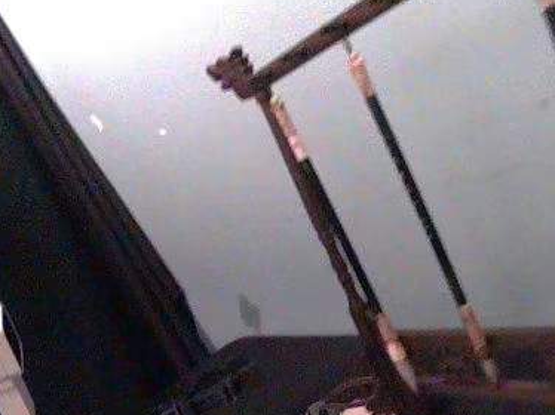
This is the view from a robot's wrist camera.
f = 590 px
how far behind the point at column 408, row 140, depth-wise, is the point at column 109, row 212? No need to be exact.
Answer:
Around 519 mm deeper.
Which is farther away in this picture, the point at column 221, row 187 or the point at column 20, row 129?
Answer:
the point at column 20, row 129
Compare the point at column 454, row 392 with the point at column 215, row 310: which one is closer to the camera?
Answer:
The point at column 454, row 392 is nearer.
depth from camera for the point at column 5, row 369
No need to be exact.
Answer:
Depth: 401 mm.
